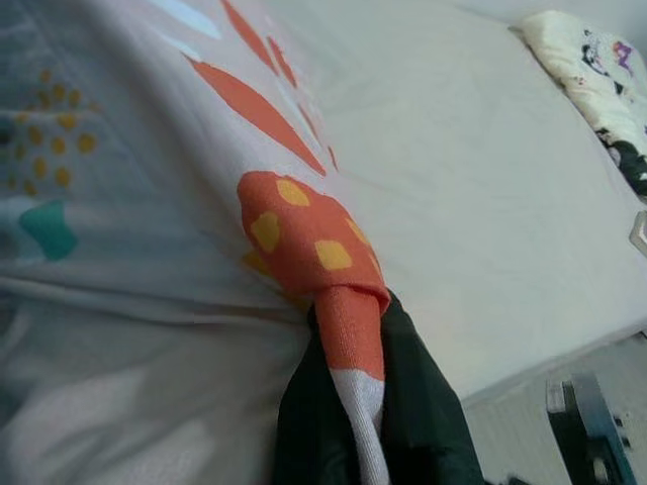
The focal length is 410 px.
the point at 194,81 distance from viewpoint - 10.2 cm.
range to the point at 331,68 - 65.5 cm.
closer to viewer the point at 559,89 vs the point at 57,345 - The point at 57,345.
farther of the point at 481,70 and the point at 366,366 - The point at 481,70.
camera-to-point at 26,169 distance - 13.4 cm.
